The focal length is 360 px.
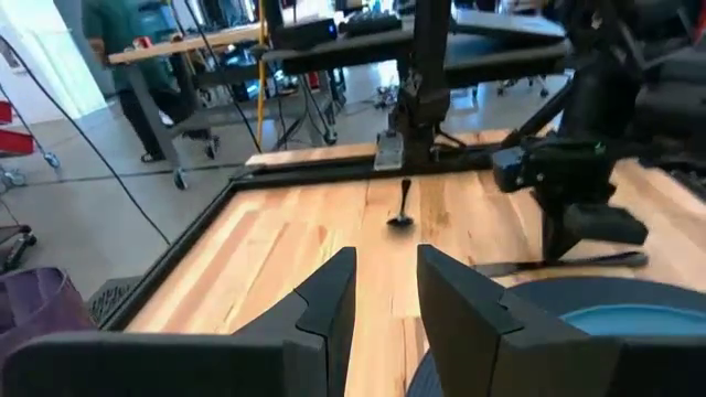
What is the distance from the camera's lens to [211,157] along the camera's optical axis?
3265 millimetres

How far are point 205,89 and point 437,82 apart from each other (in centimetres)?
311.5

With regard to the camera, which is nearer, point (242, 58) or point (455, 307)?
point (455, 307)

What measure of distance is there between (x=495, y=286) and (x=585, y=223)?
27.4 centimetres

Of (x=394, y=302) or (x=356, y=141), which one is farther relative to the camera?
(x=356, y=141)

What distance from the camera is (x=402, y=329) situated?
370 millimetres

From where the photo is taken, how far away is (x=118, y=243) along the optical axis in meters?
2.208

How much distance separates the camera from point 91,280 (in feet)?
6.312

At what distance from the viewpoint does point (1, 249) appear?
7.164 feet

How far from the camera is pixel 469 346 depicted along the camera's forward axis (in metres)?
0.069

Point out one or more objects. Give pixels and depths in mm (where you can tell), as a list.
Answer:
- knife [574, 263]: 410 mm
- person [122, 45]

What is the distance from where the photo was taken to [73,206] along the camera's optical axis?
2805 millimetres

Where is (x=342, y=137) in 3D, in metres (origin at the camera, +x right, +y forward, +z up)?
(-0.118, 3.141, 0.568)

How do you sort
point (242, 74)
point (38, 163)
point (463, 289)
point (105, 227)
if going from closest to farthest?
point (463, 289) < point (105, 227) < point (242, 74) < point (38, 163)

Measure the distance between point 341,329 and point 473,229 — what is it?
455mm

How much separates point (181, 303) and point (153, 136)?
3.036 m

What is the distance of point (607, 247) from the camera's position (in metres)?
0.423

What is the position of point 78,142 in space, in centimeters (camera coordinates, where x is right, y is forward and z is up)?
(-329.5, 420.3, 70.5)
